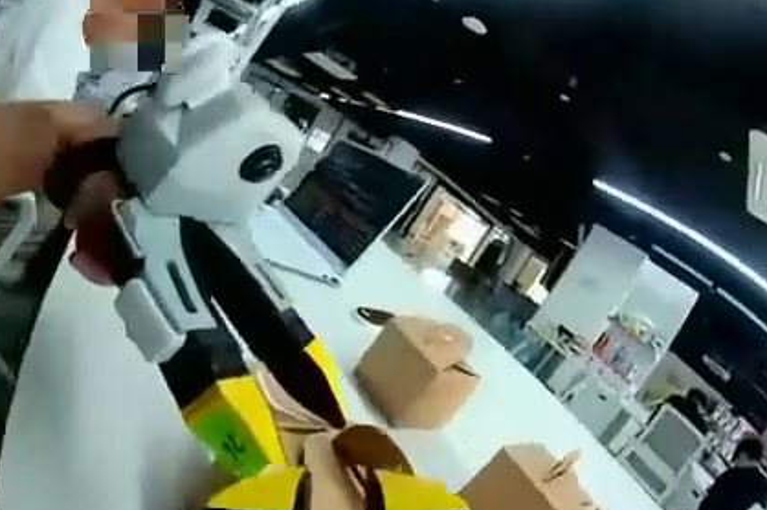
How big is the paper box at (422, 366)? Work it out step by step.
Real size ≈ 13.2 cm
Edges: (379, 410), (460, 329)
Apparent size = √((460 − 379)² + (410 − 329)²) = 115 px
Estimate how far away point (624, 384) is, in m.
2.88
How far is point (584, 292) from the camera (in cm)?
427.8
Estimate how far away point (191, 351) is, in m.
0.14
